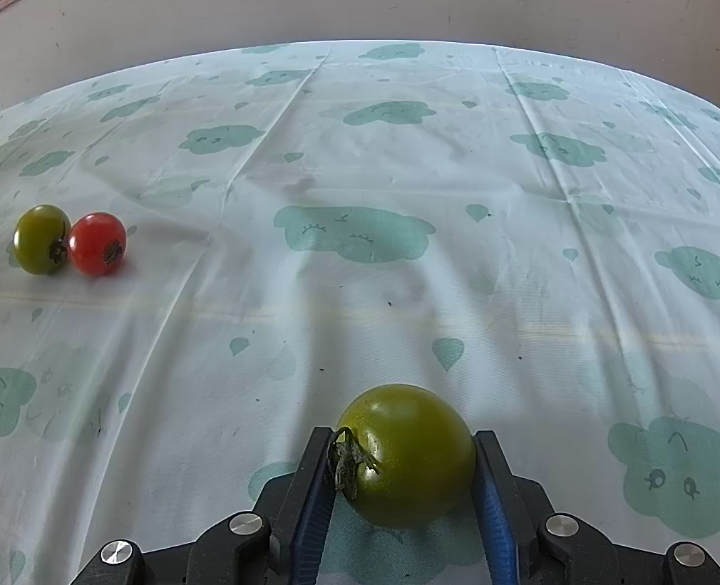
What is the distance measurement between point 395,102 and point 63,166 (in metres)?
0.28

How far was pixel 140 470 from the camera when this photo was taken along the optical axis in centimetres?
12.2

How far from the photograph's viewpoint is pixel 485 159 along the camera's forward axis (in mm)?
244

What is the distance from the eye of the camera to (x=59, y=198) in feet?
0.83

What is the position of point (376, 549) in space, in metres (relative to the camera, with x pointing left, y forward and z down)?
(-0.003, 0.105, 0.070)

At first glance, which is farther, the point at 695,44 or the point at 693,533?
the point at 695,44

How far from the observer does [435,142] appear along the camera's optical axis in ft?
0.85

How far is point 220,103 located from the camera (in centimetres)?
33.7

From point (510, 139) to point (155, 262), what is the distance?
0.741ft

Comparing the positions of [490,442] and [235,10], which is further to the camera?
[235,10]

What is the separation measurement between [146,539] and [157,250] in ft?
0.45

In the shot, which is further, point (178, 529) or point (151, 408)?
point (151, 408)

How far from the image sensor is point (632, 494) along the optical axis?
0.11 meters

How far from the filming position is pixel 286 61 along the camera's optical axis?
41.2 centimetres

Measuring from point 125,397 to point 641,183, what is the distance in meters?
0.30

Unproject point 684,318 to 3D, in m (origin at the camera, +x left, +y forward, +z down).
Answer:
(-0.141, 0.153, 0.009)

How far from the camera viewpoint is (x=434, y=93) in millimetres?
325
